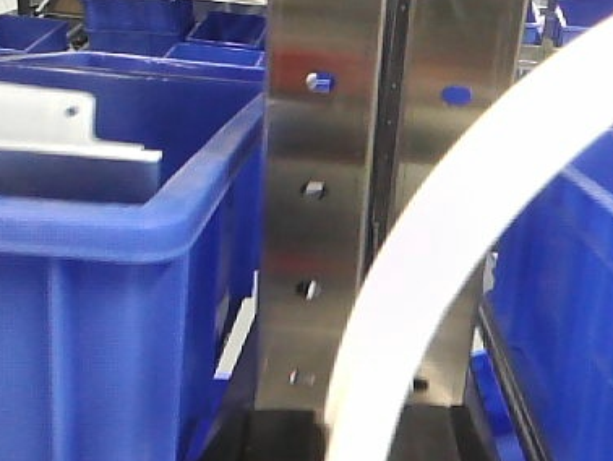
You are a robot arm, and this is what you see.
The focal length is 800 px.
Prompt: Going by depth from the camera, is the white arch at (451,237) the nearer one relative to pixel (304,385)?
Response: Yes

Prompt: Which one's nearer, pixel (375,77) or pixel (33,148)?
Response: Pixel (33,148)

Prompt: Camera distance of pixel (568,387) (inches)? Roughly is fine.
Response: Around 17 inches

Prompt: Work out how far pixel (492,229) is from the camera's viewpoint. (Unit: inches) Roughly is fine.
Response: Around 4 inches

